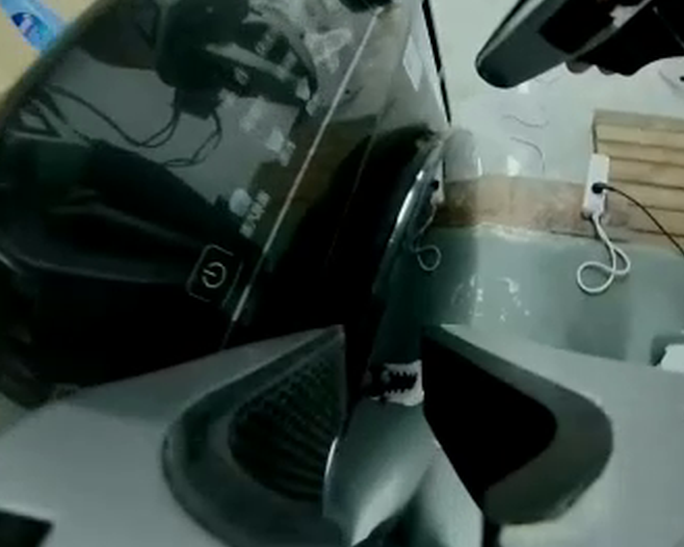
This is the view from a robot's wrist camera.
How much is the distance from the surface at column 622, row 15 to the glossy black washing machine near column 156, row 179? Answer in metres.
approx 0.181 meters
Work out whether the surface at column 583, row 200 or the glossy black washing machine near column 156, row 179 is the more distant one.
The surface at column 583, row 200 is farther.
please estimate depth for the surface at column 595, row 300
Answer in metres.
0.663 meters.
Say the depth of the surface at column 633, row 117. Answer in metres.
Maybe 0.859 meters.
distance camera the surface at column 574, row 127
Answer in metres.
It's roughly 1.033 meters from the lens.
Work out how far the surface at column 215, row 28 is from the camera's viewpoint. Answer in metres.
The depth is 0.078 meters.
Of the surface at column 387, row 48 and the surface at column 622, row 15, which is a longer way from the camera?
The surface at column 387, row 48, I'd say.
